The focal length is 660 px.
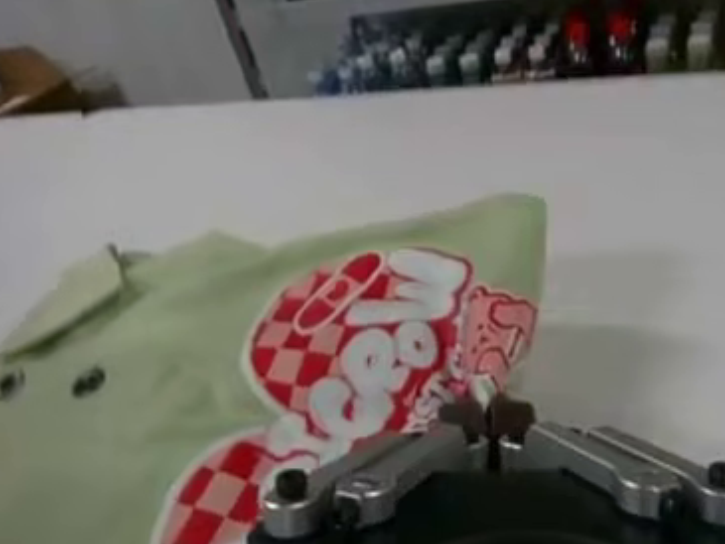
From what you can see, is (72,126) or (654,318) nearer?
(654,318)

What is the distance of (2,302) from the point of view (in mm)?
450

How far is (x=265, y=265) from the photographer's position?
1.190ft

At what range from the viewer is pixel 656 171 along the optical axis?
0.347m

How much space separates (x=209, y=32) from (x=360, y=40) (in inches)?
40.15

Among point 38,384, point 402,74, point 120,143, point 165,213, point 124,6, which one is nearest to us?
point 38,384

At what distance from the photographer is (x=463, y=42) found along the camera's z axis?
1.390 metres

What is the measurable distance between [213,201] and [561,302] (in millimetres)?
279

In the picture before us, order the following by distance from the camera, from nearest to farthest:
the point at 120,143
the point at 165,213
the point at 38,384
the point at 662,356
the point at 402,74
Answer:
the point at 662,356 < the point at 38,384 < the point at 165,213 < the point at 120,143 < the point at 402,74

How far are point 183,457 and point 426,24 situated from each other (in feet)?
4.566

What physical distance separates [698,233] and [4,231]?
49.8 cm

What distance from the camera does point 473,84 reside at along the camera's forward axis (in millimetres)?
1284

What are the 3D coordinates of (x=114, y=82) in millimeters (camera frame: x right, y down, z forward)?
(-966, -753, 2780)

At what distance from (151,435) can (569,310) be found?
0.615 ft

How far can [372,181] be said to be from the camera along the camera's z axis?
43.6 cm

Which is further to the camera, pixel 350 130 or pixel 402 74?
pixel 402 74

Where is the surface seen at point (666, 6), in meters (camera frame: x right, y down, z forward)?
(0.595, -0.522, 1.205)

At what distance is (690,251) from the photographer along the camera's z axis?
0.944ft

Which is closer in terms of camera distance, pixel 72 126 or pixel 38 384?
pixel 38 384

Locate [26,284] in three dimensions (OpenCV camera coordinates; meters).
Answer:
(-0.214, 0.008, 0.462)

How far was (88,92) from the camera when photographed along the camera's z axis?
2871 millimetres

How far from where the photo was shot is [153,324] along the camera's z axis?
35.7 cm
